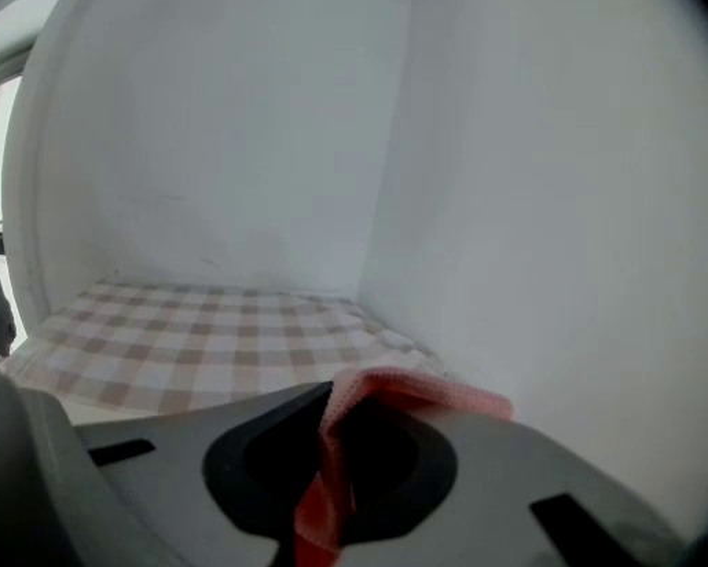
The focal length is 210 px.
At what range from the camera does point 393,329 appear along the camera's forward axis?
0.454m

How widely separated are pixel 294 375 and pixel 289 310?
17.7 cm

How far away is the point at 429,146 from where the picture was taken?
368mm

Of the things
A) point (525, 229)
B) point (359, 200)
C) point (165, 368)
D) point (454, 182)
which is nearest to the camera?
point (165, 368)

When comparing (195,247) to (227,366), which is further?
(195,247)

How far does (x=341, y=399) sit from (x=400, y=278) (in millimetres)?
381

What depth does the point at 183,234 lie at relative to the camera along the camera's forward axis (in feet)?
1.242

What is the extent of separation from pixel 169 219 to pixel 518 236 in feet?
2.126

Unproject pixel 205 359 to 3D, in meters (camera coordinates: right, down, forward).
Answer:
(-0.191, 0.101, 0.223)

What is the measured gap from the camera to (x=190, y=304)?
12.75 inches

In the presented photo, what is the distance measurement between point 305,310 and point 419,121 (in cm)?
48.5

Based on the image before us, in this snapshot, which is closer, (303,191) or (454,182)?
(454,182)

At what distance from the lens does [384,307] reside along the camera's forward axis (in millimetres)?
490

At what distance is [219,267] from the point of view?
437mm

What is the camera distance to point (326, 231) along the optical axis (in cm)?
51.8

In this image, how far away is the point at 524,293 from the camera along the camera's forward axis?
226 millimetres

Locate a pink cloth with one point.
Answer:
(343, 476)

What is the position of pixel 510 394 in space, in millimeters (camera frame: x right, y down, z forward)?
(208, 145, 224)
